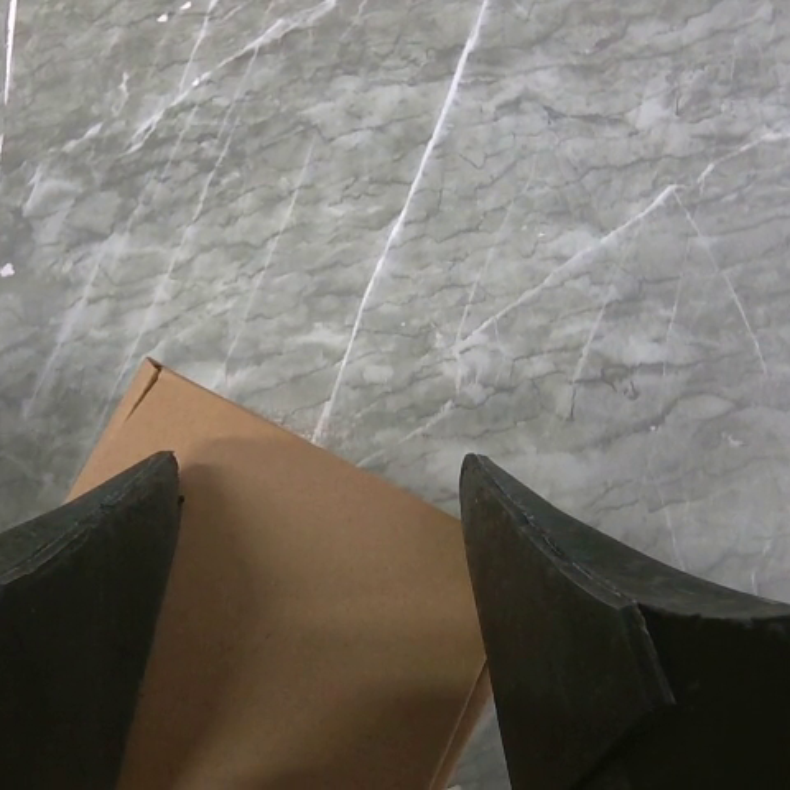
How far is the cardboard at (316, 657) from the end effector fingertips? 0.041 meters
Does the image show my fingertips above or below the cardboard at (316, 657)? above
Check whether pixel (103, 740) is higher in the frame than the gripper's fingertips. no
